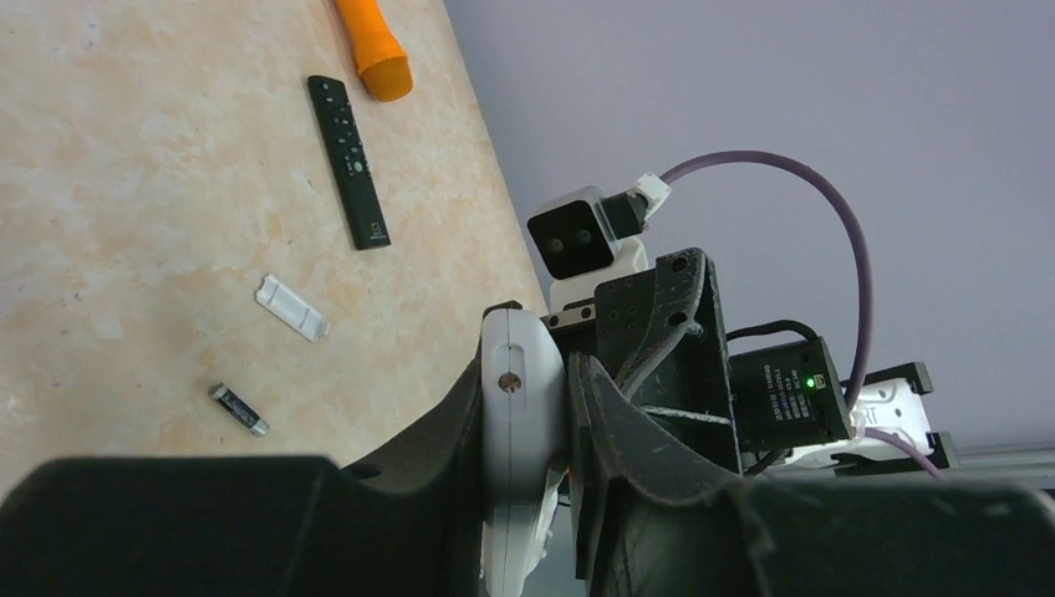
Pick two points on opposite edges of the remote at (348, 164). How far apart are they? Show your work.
Actual span ~ 15.1 cm
Edges: (323, 76), (373, 248)
Span in the image = sqrt((373 - 323)**2 + (248 - 76)**2) = 179 px
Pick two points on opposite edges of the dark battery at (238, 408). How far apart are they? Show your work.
Actual span ~ 4.3 cm
Edges: (214, 387), (265, 432)
Span in the image = sqrt((265 - 214)**2 + (432 - 387)**2) = 68 px
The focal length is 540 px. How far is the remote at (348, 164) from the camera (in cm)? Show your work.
Depth = focal length * actual span / span in the image = 540 * 15.1 / 179 = 45.6 cm
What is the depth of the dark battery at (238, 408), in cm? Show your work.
Depth = focal length * actual span / span in the image = 540 * 4.3 / 68 = 34.1 cm
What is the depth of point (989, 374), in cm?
69.2
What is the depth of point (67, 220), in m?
0.274
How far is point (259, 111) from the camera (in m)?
0.401
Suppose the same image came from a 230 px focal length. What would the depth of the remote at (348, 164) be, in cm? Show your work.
Depth = focal length * actual span / span in the image = 230 * 15.1 / 179 = 19.4 cm
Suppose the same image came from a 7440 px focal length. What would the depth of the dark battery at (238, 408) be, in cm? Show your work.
Depth = focal length * actual span / span in the image = 7440 * 4.3 / 68 = 470.5 cm
